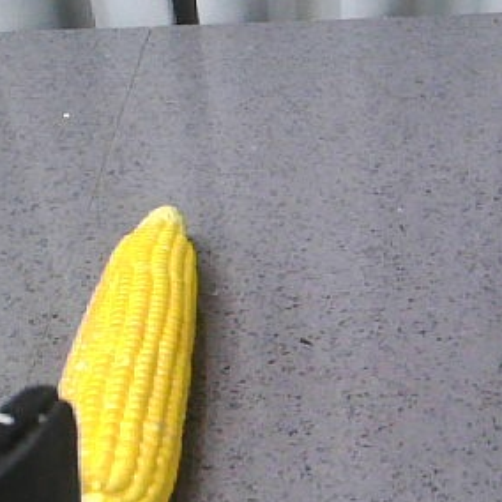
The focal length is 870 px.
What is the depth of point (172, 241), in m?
0.41
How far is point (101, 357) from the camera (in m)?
0.34
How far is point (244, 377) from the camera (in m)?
0.39
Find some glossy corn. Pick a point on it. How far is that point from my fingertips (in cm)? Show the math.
Where the fingertips would meet: at (338, 442), depth ~ 11.7 cm
Glossy corn: at (128, 375), depth ~ 32.8 cm
Forward = object depth - fingertip depth = 32.8 - 11.7 = 21.1 cm
Right of the fingertips ~ -7.4 cm
Down from the fingertips ~ 3.3 cm
Distance = sqrt(forward**2 + right**2 + down**2) = sqrt(21.1**2 + (-7.4)**2 + 3.3**2) = 22.6 cm
